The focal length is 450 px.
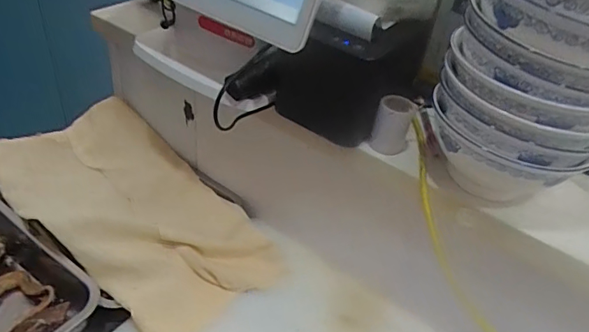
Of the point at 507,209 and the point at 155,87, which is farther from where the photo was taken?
the point at 155,87

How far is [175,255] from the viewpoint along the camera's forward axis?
26.07 inches

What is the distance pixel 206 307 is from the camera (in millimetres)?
636

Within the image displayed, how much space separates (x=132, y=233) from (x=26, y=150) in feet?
0.947

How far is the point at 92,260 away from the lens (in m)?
0.625

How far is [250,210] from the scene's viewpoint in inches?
30.91

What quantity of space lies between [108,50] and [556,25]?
0.769m

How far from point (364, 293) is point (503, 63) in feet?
1.348

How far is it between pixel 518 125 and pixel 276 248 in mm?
416

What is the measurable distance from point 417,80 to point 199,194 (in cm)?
40.9

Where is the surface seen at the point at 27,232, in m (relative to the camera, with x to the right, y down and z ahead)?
(-0.386, 0.095, 0.649)

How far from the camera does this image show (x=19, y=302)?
2.059 ft

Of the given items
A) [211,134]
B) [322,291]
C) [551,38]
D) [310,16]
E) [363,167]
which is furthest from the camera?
[211,134]

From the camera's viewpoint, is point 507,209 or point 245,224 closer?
point 507,209

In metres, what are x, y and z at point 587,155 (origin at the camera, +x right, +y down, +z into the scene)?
(0.290, -0.010, 0.444)

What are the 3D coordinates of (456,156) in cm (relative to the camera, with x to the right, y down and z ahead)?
(17.9, -1.0, 49.5)

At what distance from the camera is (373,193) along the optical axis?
620mm

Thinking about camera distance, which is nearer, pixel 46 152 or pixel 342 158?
pixel 342 158

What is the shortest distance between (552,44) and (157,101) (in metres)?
0.613

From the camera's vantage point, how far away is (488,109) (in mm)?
433

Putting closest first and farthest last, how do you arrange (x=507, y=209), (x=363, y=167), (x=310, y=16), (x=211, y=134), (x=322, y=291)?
(x=310, y=16), (x=507, y=209), (x=363, y=167), (x=322, y=291), (x=211, y=134)

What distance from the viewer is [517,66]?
0.400 m

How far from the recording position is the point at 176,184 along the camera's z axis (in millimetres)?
797
